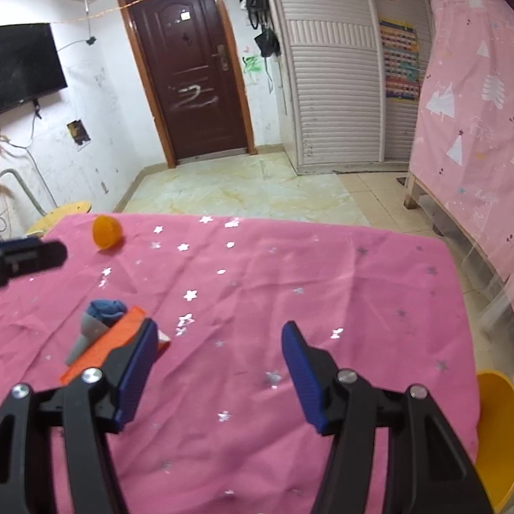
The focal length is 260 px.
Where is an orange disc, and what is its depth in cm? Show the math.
Location: (106, 230)
Edges: (107, 215), (107, 249)
Apparent span = 249 − 215 = 34 px
Real span ≈ 4.0 cm
Distance from the camera = focal length × real span / apparent span = 260 × 4.0 / 34 = 30.6 cm
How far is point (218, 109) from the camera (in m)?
2.091
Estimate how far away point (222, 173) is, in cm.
213.0
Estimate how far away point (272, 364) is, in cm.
16.2
